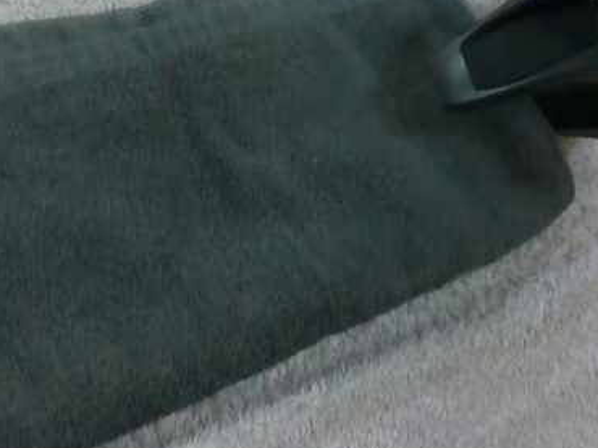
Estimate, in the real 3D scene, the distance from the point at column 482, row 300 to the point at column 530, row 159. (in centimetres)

approx. 6.6 centimetres

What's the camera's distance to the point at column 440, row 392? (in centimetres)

approx. 34.6 centimetres

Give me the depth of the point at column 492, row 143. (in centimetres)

approx. 39.3 centimetres

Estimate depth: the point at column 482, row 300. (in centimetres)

approx. 36.9 centimetres

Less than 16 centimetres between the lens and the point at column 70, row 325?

no

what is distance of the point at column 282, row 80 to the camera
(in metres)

approx. 0.364 metres

